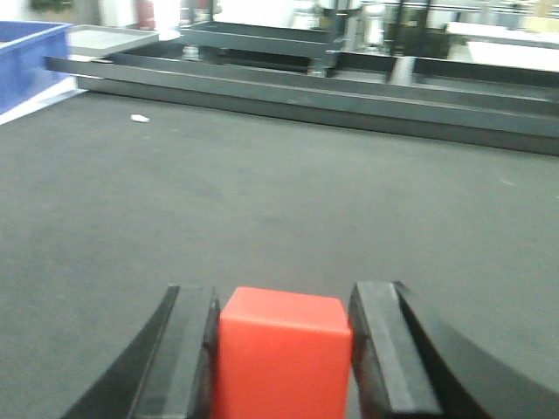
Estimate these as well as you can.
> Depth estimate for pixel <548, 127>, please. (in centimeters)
around 89.9 cm
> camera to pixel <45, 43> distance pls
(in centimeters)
around 128.3 cm
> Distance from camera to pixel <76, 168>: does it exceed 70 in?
no
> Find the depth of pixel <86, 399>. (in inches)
around 2.9 in
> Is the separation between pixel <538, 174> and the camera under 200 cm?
yes
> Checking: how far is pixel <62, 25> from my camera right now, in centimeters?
around 127.4 cm
